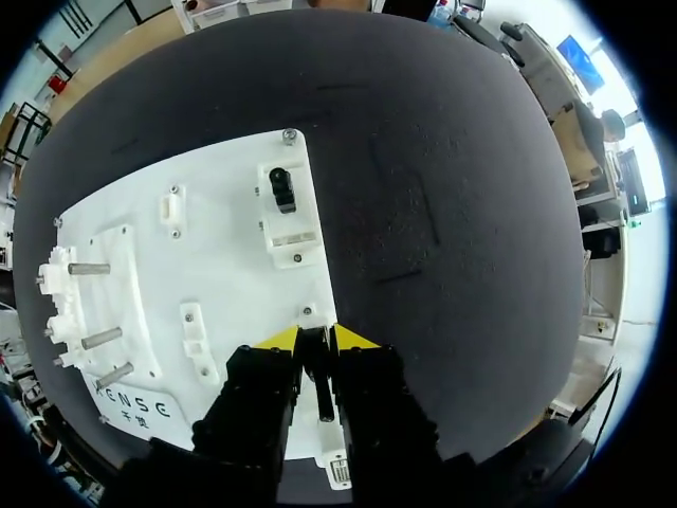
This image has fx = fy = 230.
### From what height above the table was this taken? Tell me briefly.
The camera is at 5.6 inches.

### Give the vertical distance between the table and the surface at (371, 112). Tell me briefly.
It's 0.0 inches up.

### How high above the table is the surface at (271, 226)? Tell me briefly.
It's 1.1 inches up.

